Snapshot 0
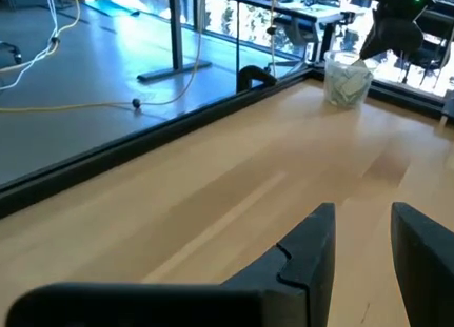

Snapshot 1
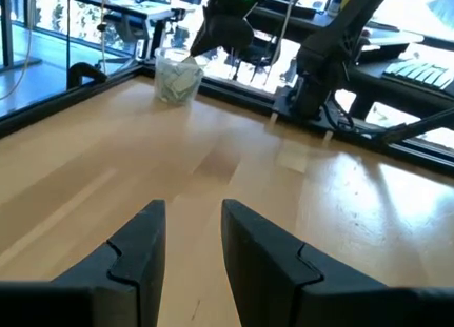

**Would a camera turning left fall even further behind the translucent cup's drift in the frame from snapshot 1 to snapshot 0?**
yes

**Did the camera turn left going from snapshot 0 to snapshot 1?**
no

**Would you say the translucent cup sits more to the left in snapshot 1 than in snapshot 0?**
yes

